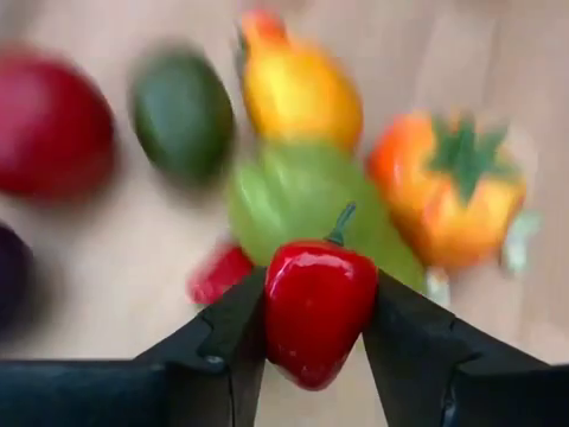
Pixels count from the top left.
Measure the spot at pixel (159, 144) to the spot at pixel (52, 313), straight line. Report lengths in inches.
Around 3.8 inches

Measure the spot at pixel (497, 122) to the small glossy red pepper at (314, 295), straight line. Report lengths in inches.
Around 9.9 inches

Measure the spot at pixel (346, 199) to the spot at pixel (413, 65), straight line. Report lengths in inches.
Around 6.9 inches

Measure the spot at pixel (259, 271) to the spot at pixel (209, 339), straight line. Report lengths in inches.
Around 1.6 inches

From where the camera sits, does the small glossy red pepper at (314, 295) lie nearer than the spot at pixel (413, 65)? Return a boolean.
True

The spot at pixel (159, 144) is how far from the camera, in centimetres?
Around 18.2 centimetres

